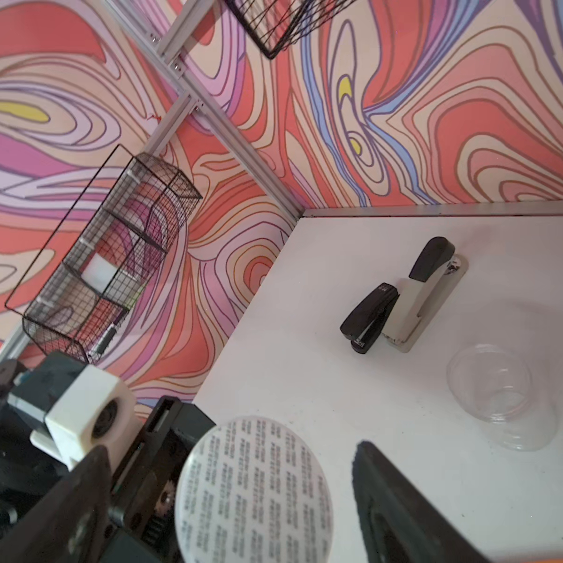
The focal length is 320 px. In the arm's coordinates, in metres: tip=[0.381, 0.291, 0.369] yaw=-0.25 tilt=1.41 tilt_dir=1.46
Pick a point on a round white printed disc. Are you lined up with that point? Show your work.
Round white printed disc: pixel (251, 495)
Where the gripper would land if it went straight down: (277, 483)
Error right in the image: about -0.007 m
Error up in the image: about -0.004 m
Image right, in the arm's axes = (cos(yaw), sin(yaw)) = (cos(-0.25), sin(-0.25)) = (0.969, -0.247)
Image up, in the arm's axes = (-sin(yaw), cos(yaw)) = (0.247, 0.969)
Move = error right * image right + error up * image up = -0.007 * (0.969, -0.247) + (-0.004) * (0.247, 0.969) = (-0.008, -0.002) m
Target = tip + move = (0.381, 0.291) + (-0.008, -0.002) = (0.373, 0.289) m
Length of the move = sqrt((-0.008)^2 + (-0.002)^2) = 0.008 m
Lined up (within 0.02 m)? 0.008 < 0.02, so yes
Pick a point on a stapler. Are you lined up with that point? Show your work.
Stapler: pixel (395, 313)
Where the gripper would land if it went straight down: (277, 483)
Error right in the image: about 0.029 m
Error up in the image: about 0.277 m
Image right, in the arm's axes = (cos(yaw), sin(yaw)) = (cos(-0.25), sin(-0.25)) = (0.969, -0.247)
Image up, in the arm's axes = (-sin(yaw), cos(yaw)) = (0.247, 0.969)
Move = error right * image right + error up * image up = 0.029 * (0.969, -0.247) + 0.277 * (0.247, 0.969) = (0.097, 0.261) m
Target = tip + move = (0.381, 0.291) + (0.097, 0.261) = (0.478, 0.552) m
Length of the move = sqrt(0.097^2 + 0.261^2) = 0.278 m
Lined up (within 0.02 m)? 0.278 >= 0.02, so no
